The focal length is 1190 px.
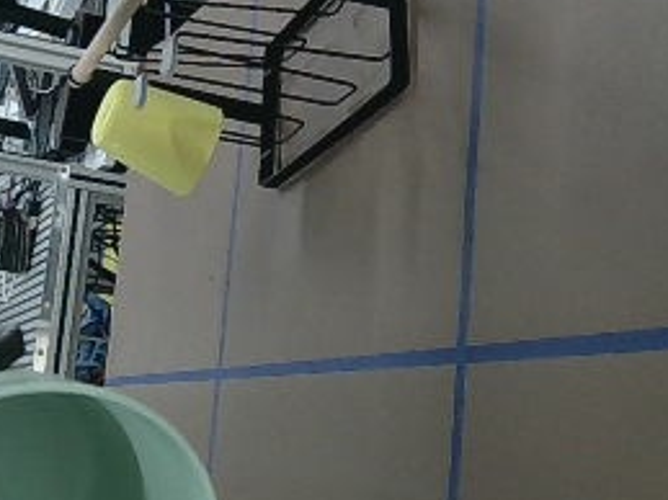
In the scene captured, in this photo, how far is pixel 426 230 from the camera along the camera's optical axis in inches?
29.59

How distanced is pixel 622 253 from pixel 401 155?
246mm

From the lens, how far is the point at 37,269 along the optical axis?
2062 millimetres

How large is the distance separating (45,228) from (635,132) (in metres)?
1.60

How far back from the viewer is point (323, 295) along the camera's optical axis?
87.7 cm

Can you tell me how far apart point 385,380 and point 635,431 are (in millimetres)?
242

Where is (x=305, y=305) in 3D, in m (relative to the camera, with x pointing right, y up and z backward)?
(-0.022, -0.042, -0.903)

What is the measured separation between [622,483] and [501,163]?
8.04 inches

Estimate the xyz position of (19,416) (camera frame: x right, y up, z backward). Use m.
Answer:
(-0.079, -0.042, -0.292)

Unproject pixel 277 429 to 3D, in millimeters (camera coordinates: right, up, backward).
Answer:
(-44, -138, -920)

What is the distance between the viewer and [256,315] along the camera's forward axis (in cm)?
99.5

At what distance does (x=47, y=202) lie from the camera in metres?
2.05

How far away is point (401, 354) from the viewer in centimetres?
75.9

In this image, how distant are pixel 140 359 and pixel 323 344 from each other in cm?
47.4

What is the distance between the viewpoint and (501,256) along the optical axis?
67.2cm

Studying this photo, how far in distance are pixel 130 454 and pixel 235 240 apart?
2.582 feet

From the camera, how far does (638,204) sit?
0.57 meters

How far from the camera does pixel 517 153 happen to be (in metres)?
0.67
